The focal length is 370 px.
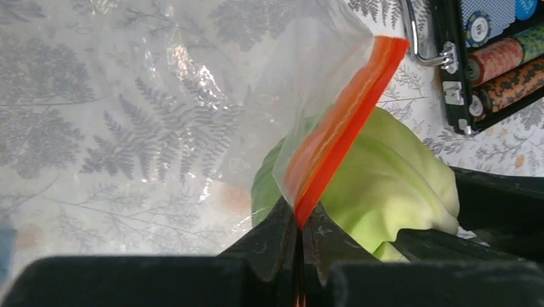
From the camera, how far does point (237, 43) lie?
33.8 centimetres

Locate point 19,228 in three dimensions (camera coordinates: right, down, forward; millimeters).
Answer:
(-197, 58, 309)

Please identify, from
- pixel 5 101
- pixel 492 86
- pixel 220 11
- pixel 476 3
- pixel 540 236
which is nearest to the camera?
pixel 540 236

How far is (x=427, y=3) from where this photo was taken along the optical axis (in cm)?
40.3

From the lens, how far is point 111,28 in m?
0.300

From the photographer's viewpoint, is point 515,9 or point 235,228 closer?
point 235,228

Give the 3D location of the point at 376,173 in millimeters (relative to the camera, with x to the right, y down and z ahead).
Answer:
(42, 8, 147)

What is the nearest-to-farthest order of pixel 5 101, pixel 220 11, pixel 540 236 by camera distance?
pixel 540 236, pixel 5 101, pixel 220 11

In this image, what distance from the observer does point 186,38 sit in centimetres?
32.2

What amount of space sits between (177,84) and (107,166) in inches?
3.55

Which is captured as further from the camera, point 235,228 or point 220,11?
point 235,228

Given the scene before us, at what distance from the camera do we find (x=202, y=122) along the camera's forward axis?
1.124ft

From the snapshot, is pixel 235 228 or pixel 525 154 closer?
pixel 235 228

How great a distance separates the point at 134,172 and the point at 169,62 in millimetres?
99

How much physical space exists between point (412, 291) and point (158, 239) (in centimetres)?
34.7

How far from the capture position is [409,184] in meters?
0.146

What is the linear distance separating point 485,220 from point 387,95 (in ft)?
0.847

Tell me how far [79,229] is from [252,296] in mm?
324

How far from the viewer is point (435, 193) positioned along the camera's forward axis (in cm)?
15.4

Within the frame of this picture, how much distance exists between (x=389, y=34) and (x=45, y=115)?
1.087ft

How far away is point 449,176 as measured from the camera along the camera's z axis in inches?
6.24

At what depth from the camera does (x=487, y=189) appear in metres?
0.159

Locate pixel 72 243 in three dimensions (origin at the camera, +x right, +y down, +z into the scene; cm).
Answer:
(-16.5, 7.5, 32.5)
